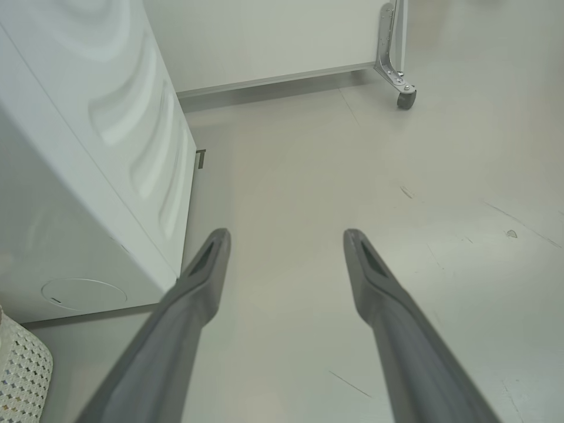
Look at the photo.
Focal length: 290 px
> the depth at the caster wheel at <405, 99> in inches? Round it. Write numbers in words.
thirty inches
> distance from camera to the point at <277, 259> in inches? Round it. Write numbers in words.
twenty inches
> Which one is farther, camera-wise: the basket at <16, 363> or the point at <535, 87>?
the point at <535, 87>
> Find the distance between the caster wheel at <405, 99> and the basket at <16, 363>. Give it in inches. Round it. Write numbers in words.
thirty-six inches
> Need depth of the point at <198, 197> from the camera. Give it in inches. Round it. Write numbers in words.
twenty-five inches
> What depth would a depth sensor at the camera report for the point at <528, 214> in inches? Round it. Write numbers in words.
twenty-one inches
> The point at <444, 35> and the point at <543, 165>: which of them is farther from the lens?
the point at <444, 35>
